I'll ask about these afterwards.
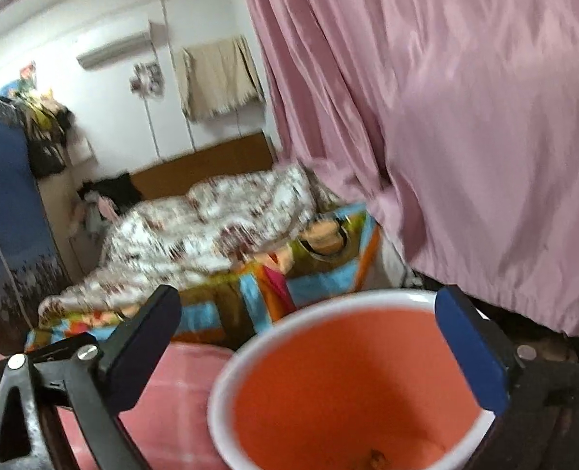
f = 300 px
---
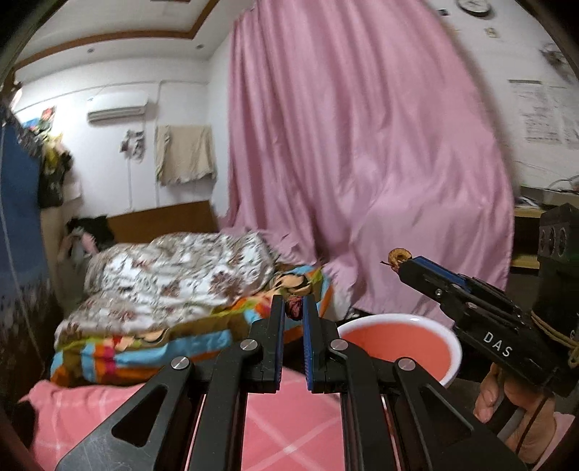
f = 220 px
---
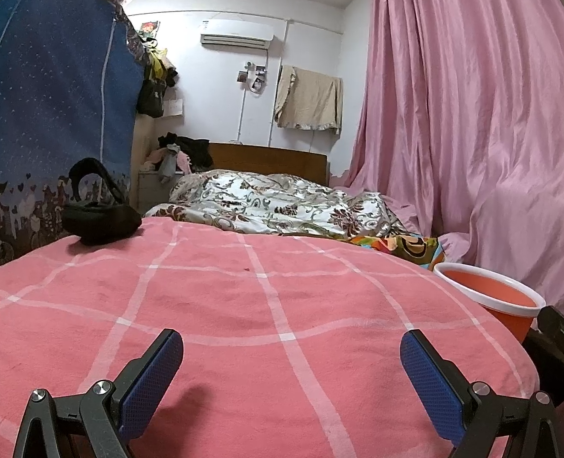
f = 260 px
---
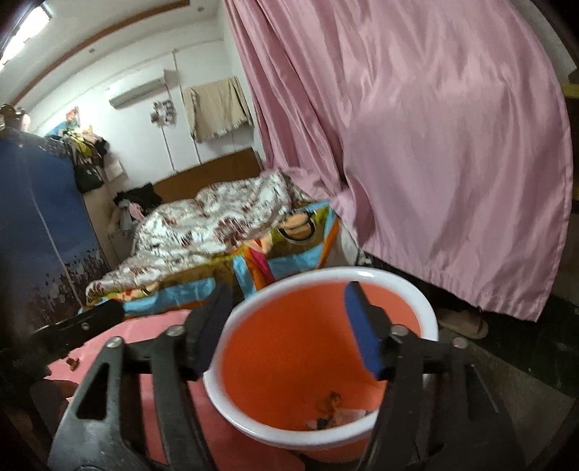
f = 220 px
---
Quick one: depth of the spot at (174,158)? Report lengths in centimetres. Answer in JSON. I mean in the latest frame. {"value_cm": 237.4}
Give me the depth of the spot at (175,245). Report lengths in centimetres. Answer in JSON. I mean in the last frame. {"value_cm": 97.4}
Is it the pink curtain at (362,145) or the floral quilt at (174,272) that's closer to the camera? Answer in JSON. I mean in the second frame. {"value": "pink curtain"}
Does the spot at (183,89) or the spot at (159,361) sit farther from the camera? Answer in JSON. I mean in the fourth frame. {"value": "spot at (183,89)"}
